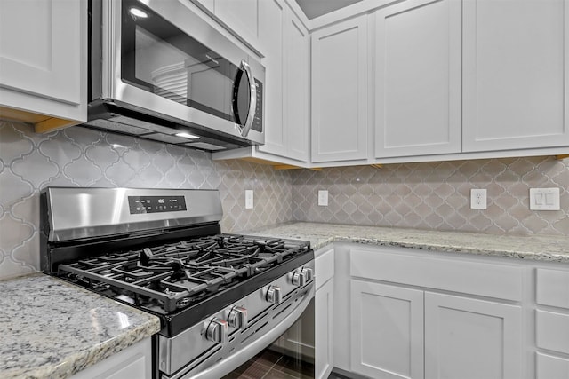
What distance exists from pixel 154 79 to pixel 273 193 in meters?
1.38

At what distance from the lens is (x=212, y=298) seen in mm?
712

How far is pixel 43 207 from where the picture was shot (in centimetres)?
96

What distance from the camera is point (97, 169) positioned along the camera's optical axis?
43.9 inches

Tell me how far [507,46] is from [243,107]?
1404 millimetres

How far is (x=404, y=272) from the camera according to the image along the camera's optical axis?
4.83ft

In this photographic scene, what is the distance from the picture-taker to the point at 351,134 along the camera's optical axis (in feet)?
6.41

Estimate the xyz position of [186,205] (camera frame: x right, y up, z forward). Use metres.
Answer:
(-0.48, -0.08, 1.42)

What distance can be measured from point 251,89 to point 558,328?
1.61 metres

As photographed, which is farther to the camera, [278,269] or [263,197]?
[263,197]

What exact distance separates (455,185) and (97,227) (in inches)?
77.1

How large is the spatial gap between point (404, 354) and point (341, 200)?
1101mm

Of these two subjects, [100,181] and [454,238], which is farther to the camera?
[454,238]

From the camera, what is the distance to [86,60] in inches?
32.1

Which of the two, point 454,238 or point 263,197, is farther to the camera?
point 263,197

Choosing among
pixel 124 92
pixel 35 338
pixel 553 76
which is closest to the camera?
pixel 35 338

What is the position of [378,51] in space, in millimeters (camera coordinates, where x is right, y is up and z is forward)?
(588, 863, 1839)

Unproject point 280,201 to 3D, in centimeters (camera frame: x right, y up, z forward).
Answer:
(-3, -10, 231)

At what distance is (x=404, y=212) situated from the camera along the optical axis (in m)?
2.03

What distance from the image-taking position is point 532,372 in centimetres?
123

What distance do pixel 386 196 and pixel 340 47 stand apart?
1.07m

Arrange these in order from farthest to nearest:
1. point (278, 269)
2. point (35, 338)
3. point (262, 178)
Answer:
point (262, 178), point (278, 269), point (35, 338)

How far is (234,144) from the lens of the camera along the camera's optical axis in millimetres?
1419
